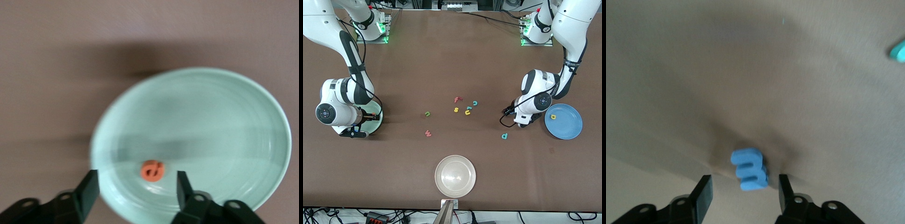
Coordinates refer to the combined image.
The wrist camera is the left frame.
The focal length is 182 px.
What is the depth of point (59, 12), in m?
0.15
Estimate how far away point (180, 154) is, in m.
0.20
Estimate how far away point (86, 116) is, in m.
0.19
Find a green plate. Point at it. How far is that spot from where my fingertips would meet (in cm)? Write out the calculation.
Where the fingertips would meet: at (138, 178), depth: about 16.4 cm
Green plate: at (224, 107), depth: about 18.1 cm
Ahead = object depth - fingertip depth = 18.1 - 16.4 = 1.7 cm
Right of the fingertips: about 8.5 cm
Down from the fingertips: about -6.5 cm
Straight-line distance = sqrt(ahead^2 + right^2 + down^2) = sqrt(1.7^2 + 8.5^2 + (-6.5)^2) = 10.8 cm
